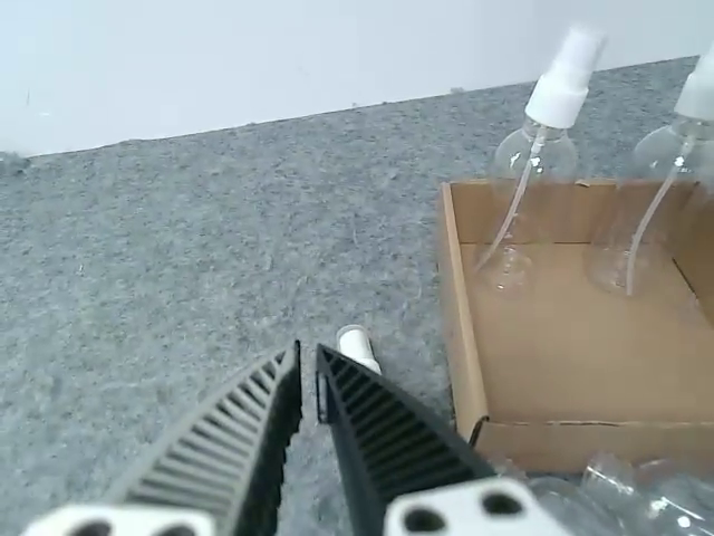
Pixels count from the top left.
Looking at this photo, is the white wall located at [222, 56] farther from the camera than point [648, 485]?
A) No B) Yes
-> B
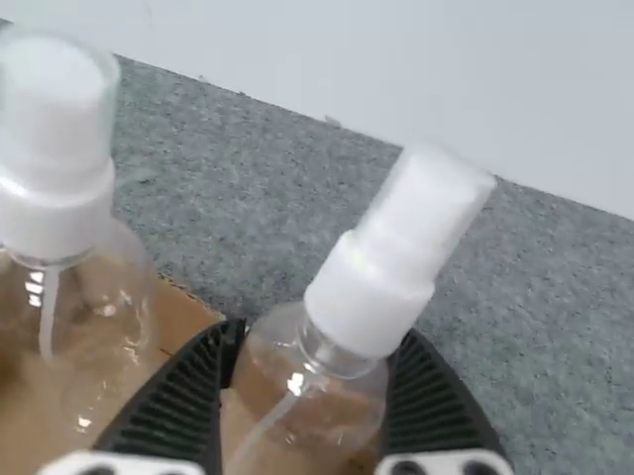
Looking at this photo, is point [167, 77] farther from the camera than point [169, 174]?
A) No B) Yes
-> B
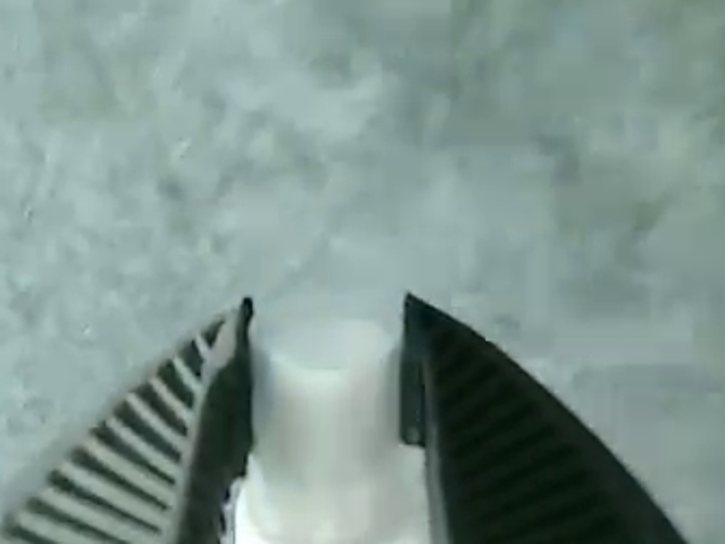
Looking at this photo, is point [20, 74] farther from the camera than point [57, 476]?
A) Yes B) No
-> A
